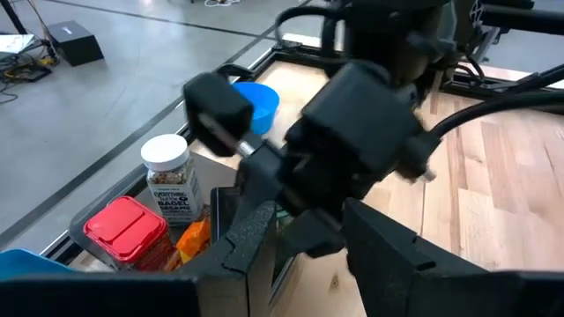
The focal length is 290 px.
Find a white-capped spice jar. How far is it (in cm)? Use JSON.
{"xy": [165, 152], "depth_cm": 28.3}
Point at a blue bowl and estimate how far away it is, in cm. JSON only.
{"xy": [261, 95], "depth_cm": 50.7}
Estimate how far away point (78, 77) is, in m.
2.497
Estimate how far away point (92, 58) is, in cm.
272.2
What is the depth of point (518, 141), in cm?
48.3
